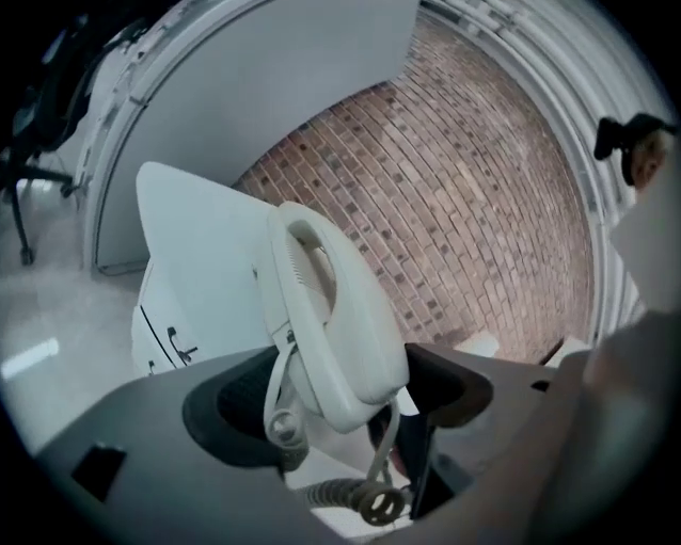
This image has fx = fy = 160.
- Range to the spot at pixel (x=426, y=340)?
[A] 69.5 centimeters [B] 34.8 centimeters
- A
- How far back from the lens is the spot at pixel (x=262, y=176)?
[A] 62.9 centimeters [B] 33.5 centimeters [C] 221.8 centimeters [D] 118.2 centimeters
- A
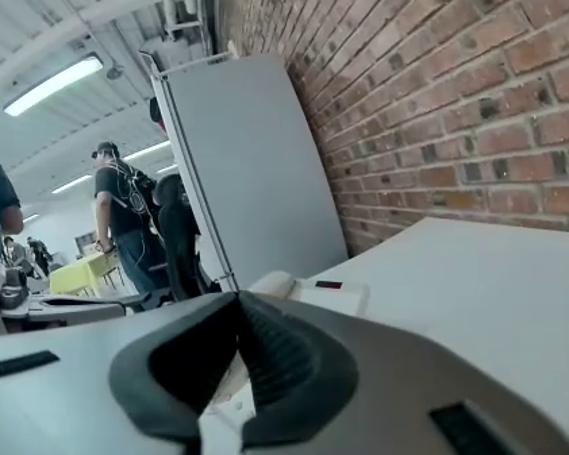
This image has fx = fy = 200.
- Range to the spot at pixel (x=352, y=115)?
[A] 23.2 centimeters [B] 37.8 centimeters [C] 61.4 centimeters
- C
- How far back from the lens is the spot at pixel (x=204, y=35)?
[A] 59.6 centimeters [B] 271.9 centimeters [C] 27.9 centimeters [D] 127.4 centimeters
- D
